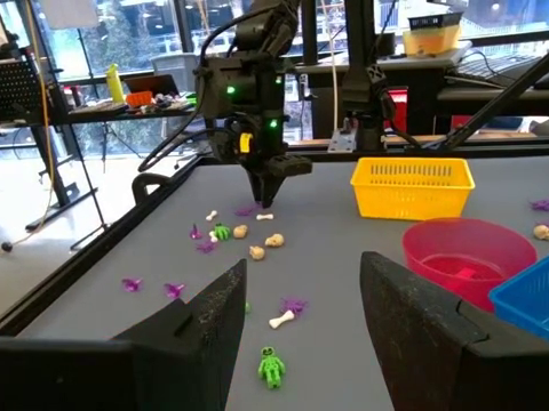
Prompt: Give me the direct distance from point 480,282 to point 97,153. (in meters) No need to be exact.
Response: 4.0

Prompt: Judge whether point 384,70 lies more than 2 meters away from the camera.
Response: No.

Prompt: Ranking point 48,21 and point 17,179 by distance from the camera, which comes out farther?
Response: point 17,179

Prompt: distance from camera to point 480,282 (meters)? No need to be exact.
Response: 0.3

